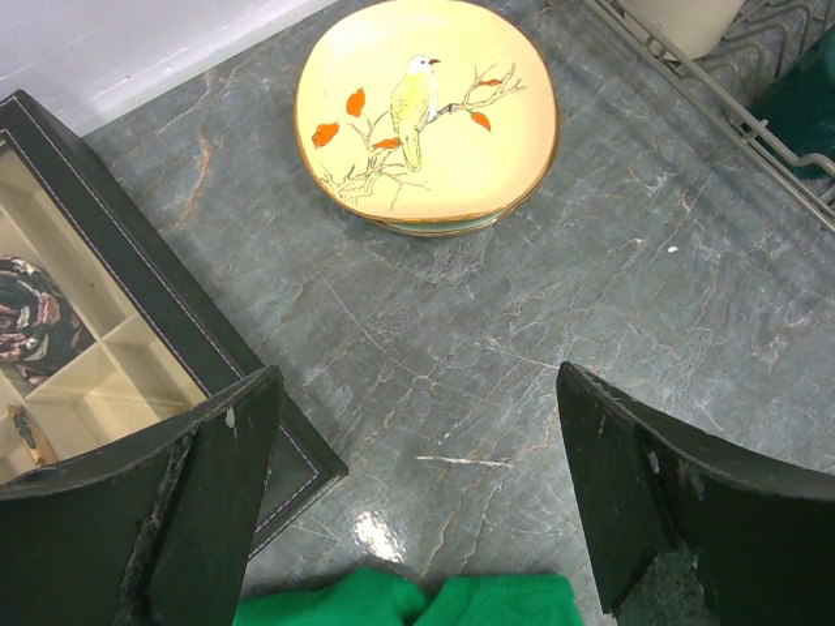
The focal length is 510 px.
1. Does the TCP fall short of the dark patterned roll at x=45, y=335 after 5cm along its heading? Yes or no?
Yes
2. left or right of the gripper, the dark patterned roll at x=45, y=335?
Left
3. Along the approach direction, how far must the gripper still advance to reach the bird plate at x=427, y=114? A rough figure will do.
~12in
